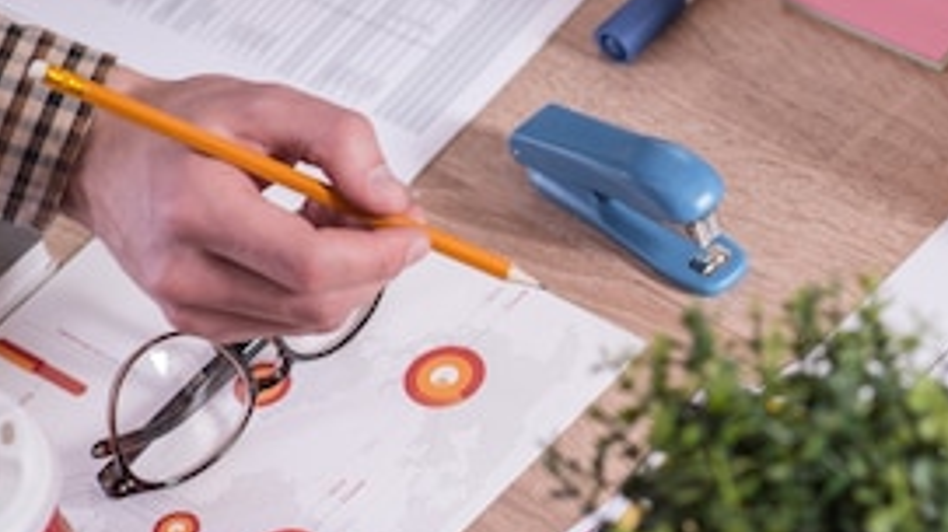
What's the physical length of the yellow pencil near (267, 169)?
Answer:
0.18 m
